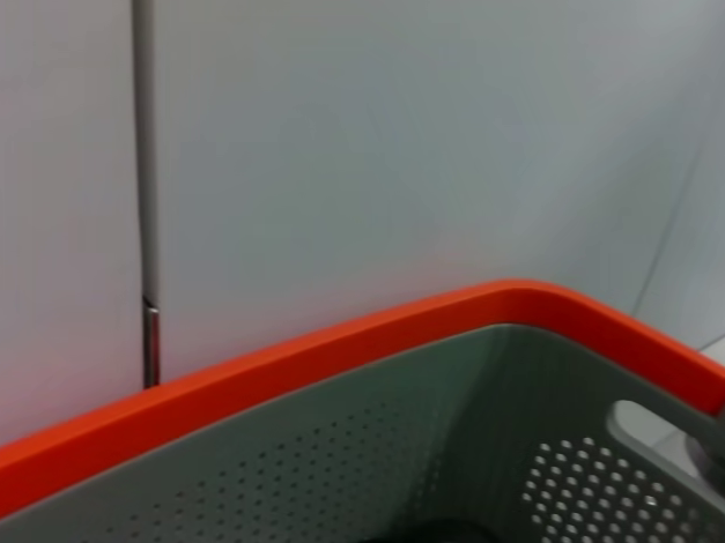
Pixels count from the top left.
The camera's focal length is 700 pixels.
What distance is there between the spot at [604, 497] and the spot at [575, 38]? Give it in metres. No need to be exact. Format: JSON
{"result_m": 0.24}
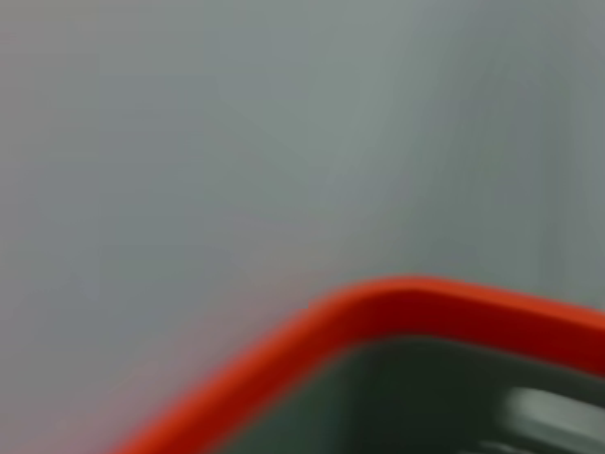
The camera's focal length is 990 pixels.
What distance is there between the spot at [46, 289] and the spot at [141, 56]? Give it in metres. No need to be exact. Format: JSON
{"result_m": 0.08}
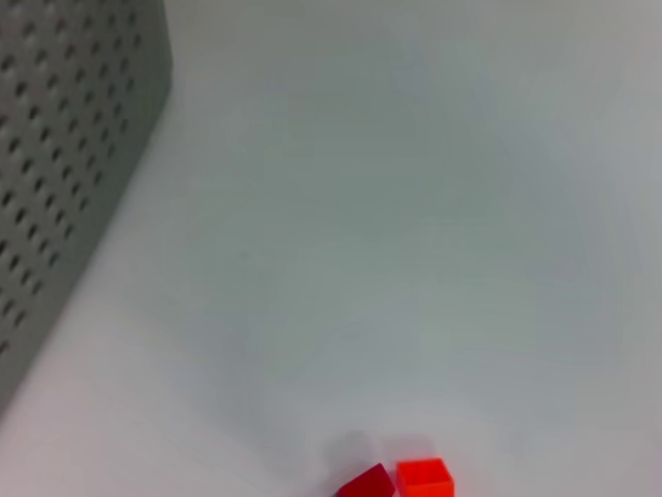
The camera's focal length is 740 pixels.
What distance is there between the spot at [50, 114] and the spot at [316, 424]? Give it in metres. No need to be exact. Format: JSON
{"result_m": 0.13}
